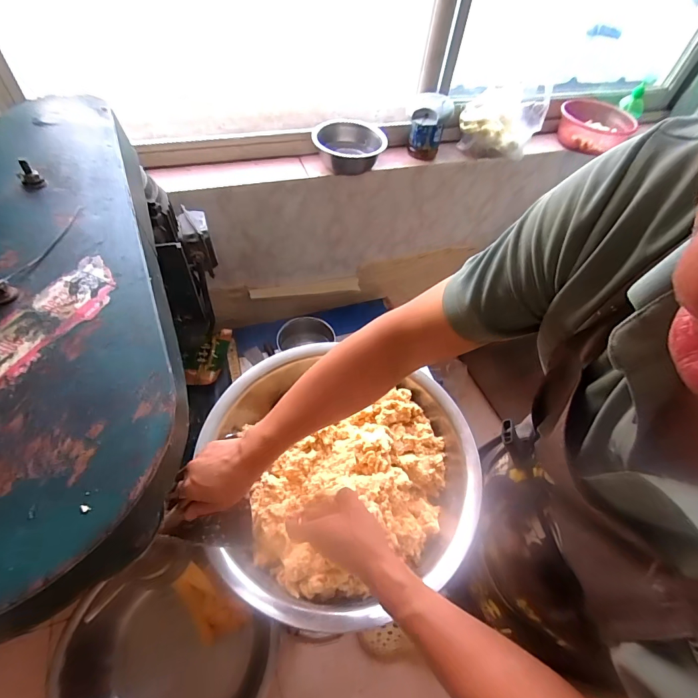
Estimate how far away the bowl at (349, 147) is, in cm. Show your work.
Endpoints: (311, 139), (387, 139)
Physical size: about 19.5 cm
Apparent size = 387 - 311 = 76 px
Focal length: about 380 px
Depth = focal length * physical size / apparent size = 380 * 19.5 / 76 = 97.5 cm
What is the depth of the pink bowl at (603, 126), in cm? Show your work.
Endpoints: (558, 126), (638, 126)
Physical size: about 25.5 cm
Apparent size = 638 - 558 = 80 px
Depth = focal length * physical size / apparent size = 380 * 25.5 / 80 = 121.1 cm
